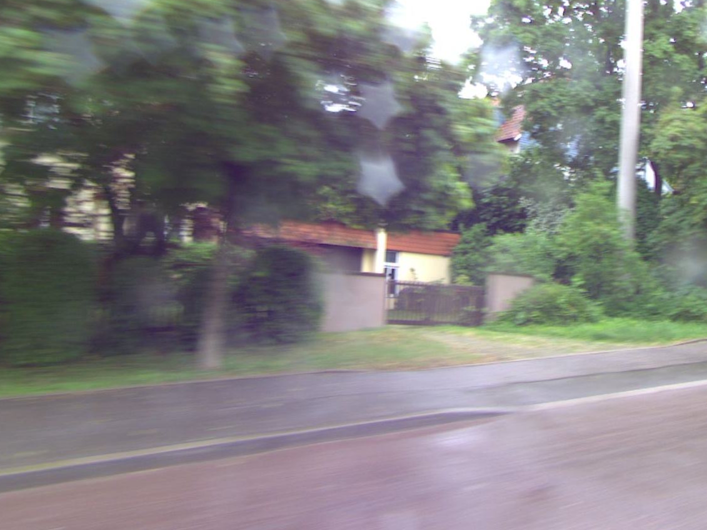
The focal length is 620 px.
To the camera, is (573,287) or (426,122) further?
(573,287)

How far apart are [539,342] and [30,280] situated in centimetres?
746

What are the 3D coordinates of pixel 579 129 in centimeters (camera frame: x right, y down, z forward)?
(696, -401, 1837)

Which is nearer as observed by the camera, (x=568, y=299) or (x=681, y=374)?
(x=681, y=374)

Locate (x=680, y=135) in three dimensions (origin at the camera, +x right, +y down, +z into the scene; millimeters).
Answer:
(6975, -2652, 12574)

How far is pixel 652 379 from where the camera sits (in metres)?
7.01

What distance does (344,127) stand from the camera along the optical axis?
7.24 m

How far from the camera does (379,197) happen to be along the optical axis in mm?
9628

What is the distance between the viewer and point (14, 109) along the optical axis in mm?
5332

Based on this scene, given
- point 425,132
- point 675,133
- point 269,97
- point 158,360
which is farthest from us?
point 675,133

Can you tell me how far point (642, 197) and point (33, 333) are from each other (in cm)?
1600

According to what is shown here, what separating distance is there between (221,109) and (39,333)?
169 inches

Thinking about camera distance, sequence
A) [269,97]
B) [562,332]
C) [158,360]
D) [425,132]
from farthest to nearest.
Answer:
[562,332] → [158,360] → [425,132] → [269,97]

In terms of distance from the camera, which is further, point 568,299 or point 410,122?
point 568,299

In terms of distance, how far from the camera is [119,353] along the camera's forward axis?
8.81 meters

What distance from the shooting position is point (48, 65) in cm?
496

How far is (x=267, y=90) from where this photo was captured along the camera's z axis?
653cm

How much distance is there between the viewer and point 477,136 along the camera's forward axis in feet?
24.3

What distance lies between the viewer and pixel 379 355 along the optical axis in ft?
26.0

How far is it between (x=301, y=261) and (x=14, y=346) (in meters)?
4.04

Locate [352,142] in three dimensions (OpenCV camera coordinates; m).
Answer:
(-0.01, -1.70, 8.87)

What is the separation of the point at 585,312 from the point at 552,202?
465 inches

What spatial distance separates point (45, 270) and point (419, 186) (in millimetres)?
5176
